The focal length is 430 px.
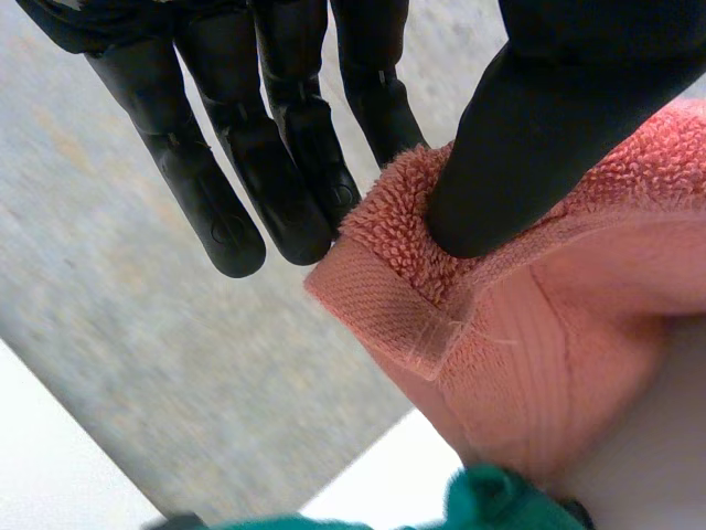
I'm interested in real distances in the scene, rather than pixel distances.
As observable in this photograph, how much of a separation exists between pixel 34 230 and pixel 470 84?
647 millimetres

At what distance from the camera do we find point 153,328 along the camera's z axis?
1.935ft

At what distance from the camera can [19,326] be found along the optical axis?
56.4 centimetres

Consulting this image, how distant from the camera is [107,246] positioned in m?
0.581

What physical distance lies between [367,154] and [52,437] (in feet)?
1.825

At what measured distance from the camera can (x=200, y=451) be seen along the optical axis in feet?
1.966

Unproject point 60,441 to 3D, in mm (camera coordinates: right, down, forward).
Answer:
(-368, 216, 538)

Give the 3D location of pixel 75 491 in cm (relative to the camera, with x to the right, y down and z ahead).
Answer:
(-33.2, 26.6, 51.1)

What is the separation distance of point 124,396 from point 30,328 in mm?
150

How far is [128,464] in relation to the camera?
585 mm

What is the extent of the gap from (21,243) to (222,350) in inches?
11.65

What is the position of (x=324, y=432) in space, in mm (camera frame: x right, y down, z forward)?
(-42, 236, 625)

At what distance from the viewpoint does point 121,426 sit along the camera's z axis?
22.99 inches

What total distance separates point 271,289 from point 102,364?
24.7cm

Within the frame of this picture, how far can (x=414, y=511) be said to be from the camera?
445 millimetres

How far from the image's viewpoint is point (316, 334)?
0.623 metres

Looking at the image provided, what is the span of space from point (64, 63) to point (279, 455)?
60.9 cm

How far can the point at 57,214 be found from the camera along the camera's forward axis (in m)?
0.571
